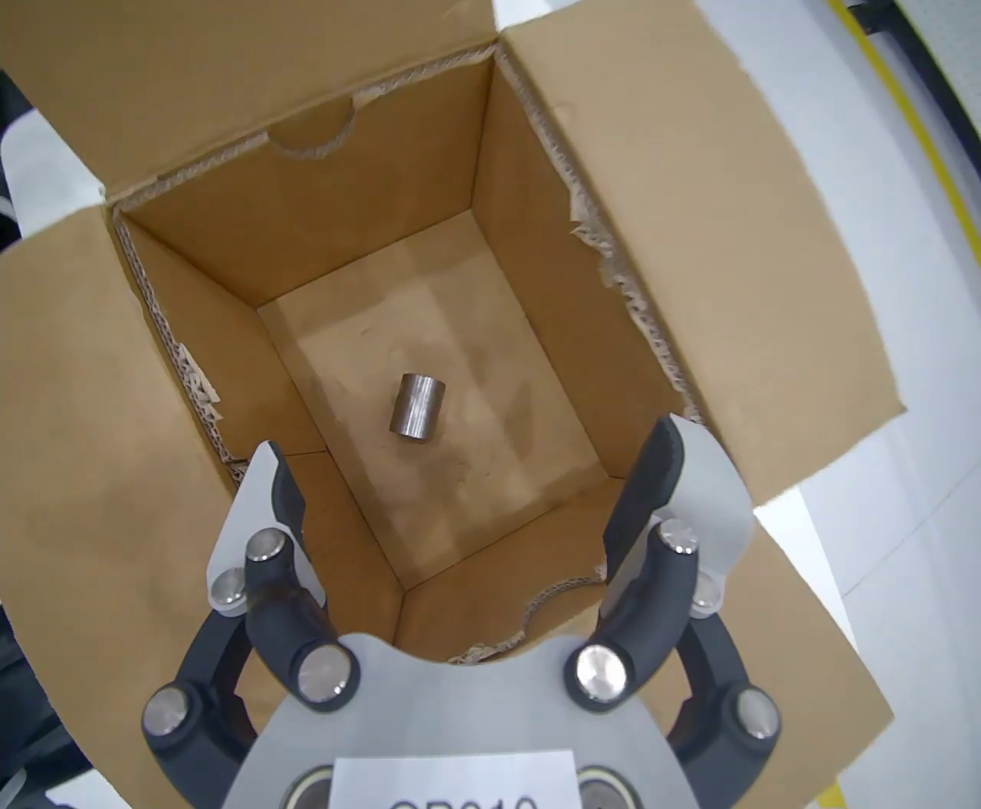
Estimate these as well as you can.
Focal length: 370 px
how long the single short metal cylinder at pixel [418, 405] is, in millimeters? 53 millimeters.
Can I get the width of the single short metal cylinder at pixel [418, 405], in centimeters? I'd say 3.7 centimeters.
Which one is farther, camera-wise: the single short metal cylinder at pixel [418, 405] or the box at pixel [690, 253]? The single short metal cylinder sits farther back.
